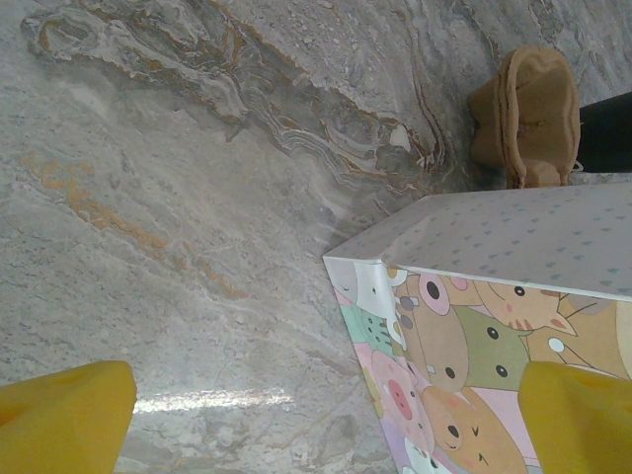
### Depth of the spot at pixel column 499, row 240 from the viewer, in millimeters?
176 mm

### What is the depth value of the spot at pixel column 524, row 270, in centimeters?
14.8 cm

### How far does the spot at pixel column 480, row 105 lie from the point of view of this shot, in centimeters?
31.9 cm

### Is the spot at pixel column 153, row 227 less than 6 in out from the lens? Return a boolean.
false

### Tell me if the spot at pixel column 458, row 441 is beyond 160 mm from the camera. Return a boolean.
true

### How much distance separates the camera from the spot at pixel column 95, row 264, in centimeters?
18.3 cm

